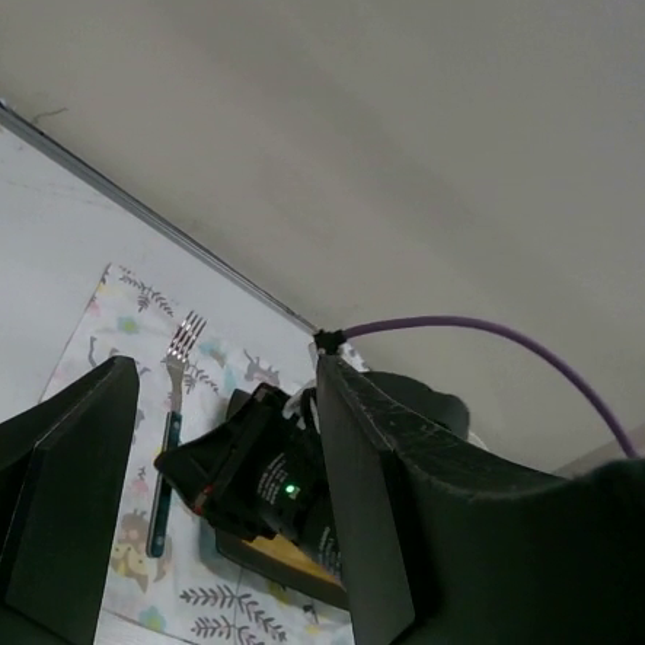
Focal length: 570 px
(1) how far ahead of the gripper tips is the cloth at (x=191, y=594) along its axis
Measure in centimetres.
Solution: 2.7
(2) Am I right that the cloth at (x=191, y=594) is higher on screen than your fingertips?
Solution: no
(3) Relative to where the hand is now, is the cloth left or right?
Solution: left
